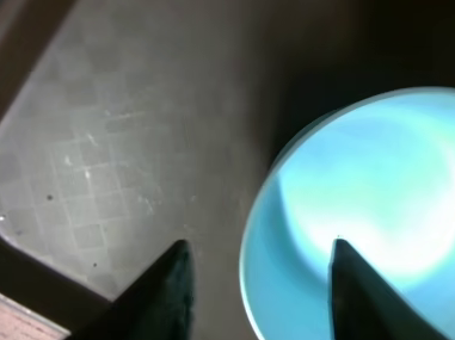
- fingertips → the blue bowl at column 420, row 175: 9 cm.
